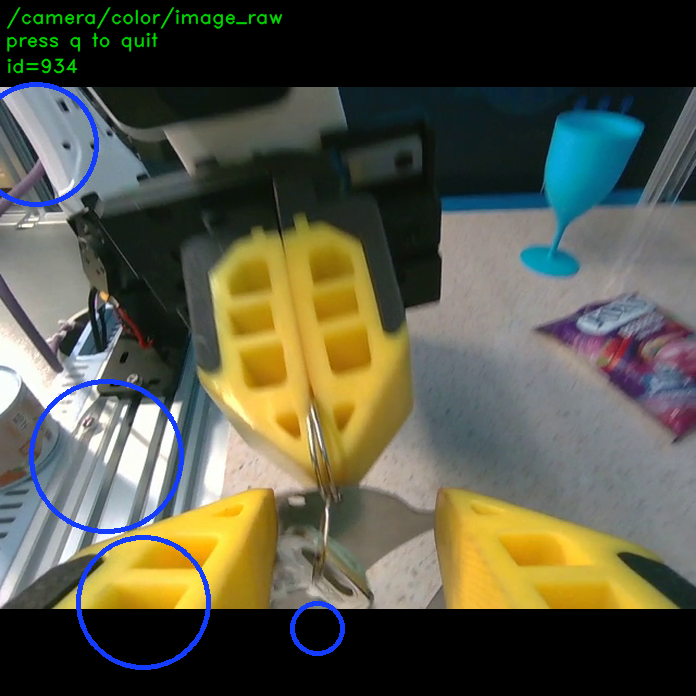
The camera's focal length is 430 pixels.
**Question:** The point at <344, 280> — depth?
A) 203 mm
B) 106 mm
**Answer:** B)

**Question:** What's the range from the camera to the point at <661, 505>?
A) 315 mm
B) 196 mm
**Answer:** A)

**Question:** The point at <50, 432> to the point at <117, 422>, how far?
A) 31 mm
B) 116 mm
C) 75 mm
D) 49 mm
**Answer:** D)

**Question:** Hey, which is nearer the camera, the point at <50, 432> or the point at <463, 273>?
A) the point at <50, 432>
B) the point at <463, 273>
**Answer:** A)

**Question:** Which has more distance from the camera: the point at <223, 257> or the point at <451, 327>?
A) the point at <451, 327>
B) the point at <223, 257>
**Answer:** A)

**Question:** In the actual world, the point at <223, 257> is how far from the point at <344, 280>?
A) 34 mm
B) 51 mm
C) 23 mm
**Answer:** A)

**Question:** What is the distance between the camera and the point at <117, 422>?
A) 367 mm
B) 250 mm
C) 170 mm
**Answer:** A)

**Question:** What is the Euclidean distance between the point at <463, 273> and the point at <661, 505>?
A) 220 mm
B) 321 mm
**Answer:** B)

